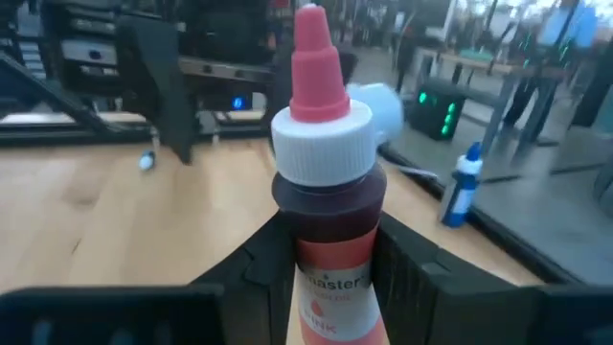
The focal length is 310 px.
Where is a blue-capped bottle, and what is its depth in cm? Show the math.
Position in the image: (456, 201)
Endpoints: (447, 225), (478, 143)
Size in pixels = √((478 − 447)² + (225 − 143)²) = 88 px
Actual size ≈ 11.7 cm
Depth = focal length × actual size / size in pixels = 310 × 11.7 / 88 = 41.2 cm
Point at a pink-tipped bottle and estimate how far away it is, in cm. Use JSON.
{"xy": [329, 132], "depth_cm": 7.5}
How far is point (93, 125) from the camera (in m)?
0.551
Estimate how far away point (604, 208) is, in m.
2.293
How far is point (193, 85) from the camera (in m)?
0.188
